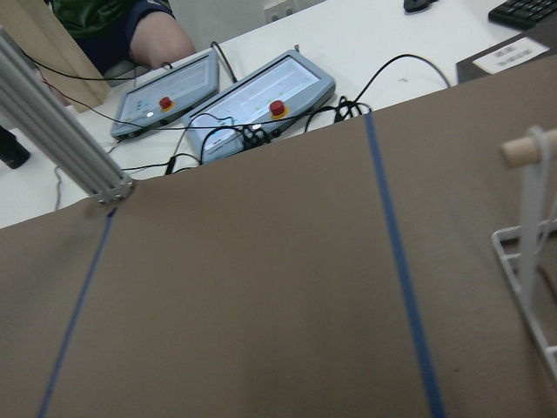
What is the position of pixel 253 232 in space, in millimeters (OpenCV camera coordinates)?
(-30, 29, 473)

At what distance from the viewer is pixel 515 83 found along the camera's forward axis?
46.5 centimetres

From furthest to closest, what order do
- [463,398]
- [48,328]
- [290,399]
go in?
[48,328] → [290,399] → [463,398]

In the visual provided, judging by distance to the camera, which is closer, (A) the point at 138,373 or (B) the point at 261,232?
(A) the point at 138,373

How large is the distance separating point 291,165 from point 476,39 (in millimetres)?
461

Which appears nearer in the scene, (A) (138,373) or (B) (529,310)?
(B) (529,310)

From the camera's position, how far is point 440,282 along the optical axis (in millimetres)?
347

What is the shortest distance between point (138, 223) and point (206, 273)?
0.561 feet

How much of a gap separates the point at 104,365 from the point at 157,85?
32.35 inches

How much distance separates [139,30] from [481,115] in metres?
1.22

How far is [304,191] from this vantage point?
0.48 metres

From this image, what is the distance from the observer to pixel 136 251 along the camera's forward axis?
53.4 cm

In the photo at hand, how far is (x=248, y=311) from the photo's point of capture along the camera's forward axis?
40.5cm

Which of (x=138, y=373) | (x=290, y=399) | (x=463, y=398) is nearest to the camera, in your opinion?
(x=463, y=398)

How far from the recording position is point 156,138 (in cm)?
94.1

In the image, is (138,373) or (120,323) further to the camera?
(120,323)

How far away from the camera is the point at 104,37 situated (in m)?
1.42

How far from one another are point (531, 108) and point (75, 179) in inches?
23.53

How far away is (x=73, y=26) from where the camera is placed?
1398 millimetres

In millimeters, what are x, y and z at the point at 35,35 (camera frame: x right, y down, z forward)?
(-664, -469, 1089)

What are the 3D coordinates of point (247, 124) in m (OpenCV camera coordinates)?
(-0.060, -0.156, 0.757)

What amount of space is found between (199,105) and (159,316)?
568 millimetres

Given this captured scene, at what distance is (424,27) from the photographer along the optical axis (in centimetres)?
81.1
